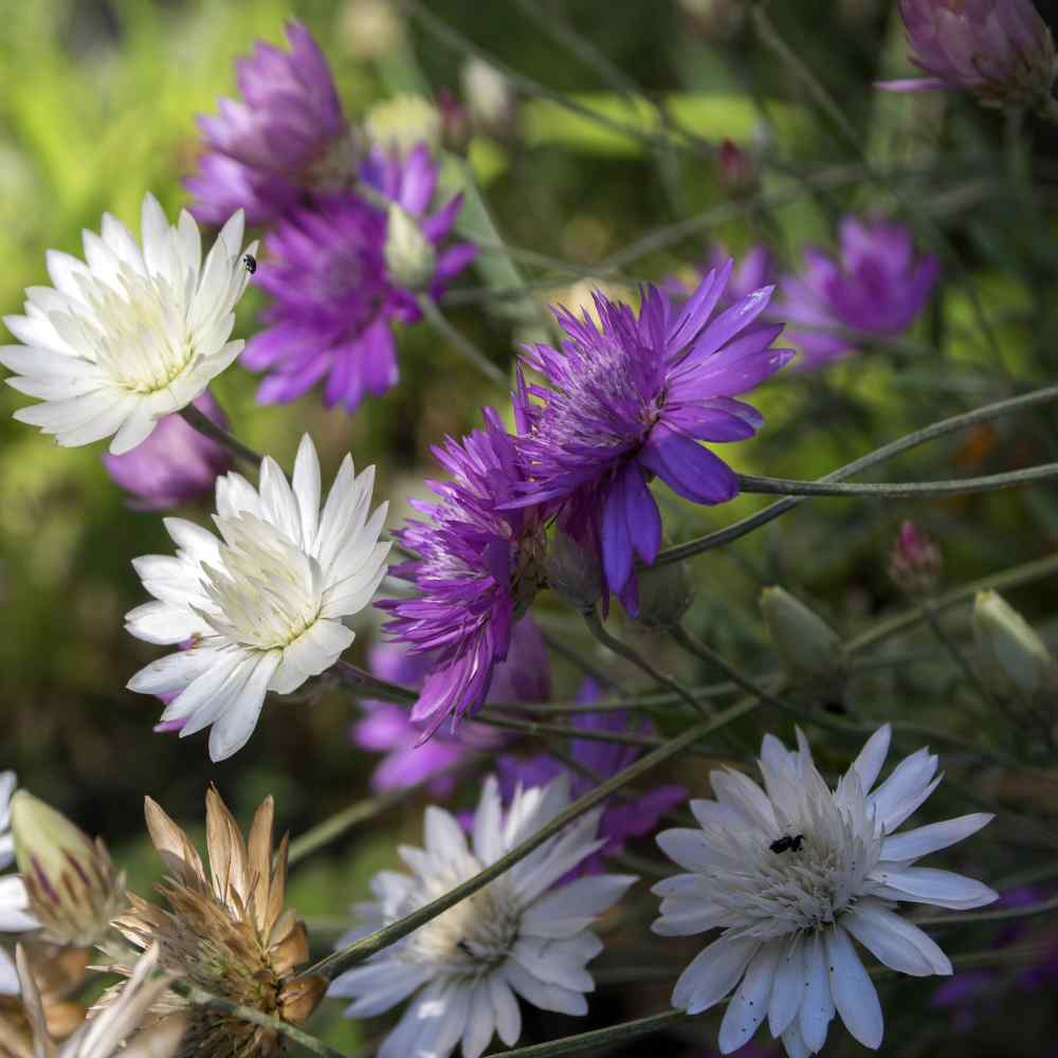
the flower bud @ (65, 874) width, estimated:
0.010 m.
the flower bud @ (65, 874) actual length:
0.019 m.
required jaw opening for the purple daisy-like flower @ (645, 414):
0.037 m.
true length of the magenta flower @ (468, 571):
0.042 m.
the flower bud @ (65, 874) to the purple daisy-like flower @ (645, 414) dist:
0.085 m.
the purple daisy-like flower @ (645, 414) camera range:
0.247 m.
